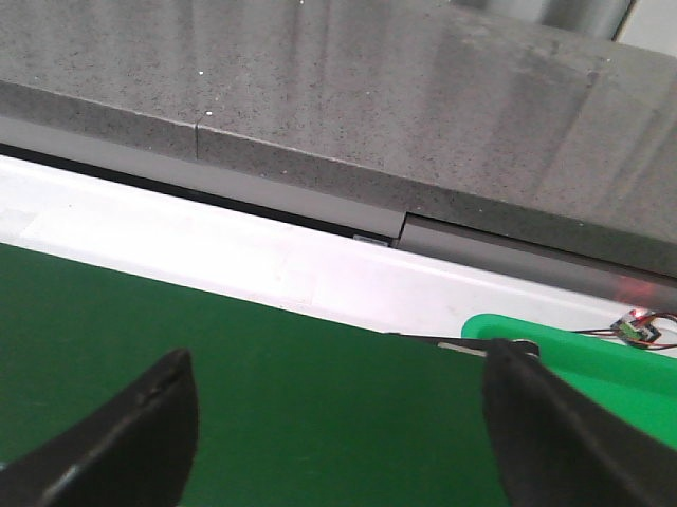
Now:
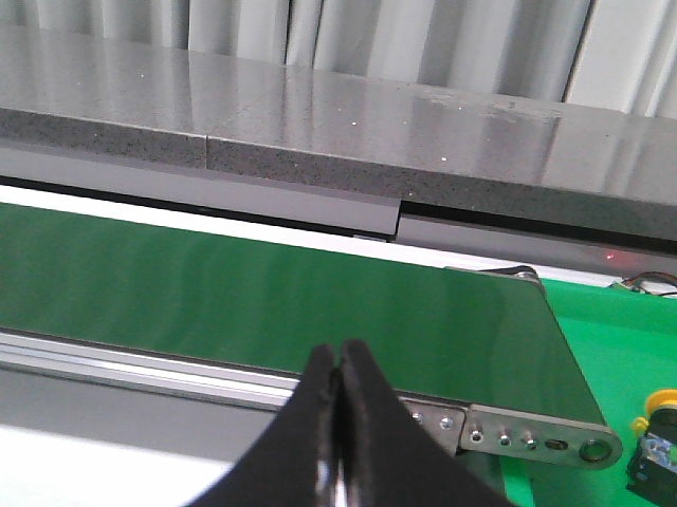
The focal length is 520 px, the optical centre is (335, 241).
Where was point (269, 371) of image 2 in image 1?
out of view
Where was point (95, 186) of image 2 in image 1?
[76, 159]
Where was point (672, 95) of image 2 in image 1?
out of view
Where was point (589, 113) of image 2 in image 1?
[641, 61]
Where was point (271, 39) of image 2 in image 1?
out of view
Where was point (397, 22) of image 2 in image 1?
out of view
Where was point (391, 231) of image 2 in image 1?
[395, 235]
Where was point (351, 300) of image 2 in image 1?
[333, 404]
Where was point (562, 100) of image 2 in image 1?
[614, 37]
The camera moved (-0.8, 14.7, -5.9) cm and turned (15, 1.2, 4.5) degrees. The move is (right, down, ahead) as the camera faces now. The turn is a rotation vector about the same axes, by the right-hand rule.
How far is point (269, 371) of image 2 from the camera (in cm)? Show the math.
Same point in image 1: out of view, so can't triangulate
Depth by eye ≈ 28.3 cm
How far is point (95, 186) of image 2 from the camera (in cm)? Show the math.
Same point in image 1: (76, 159)
Lens distortion: small
Corrected for the turn = (76, 159) rotated by (-15, -1.2, -4.5) degrees = (62, 317)
Disparity in y = 317 − 186 = 131 px
Pixels from centre = 317 − 241 = 76 px
Depth = (focal length × move down − pixels from centre × move ahead) / disparity = (520 × 14.7 − 76 × (-5.9)) / 131 = (7644 − (-448.4)) / 131 = 8092.4 / 131 = 61.8 cm
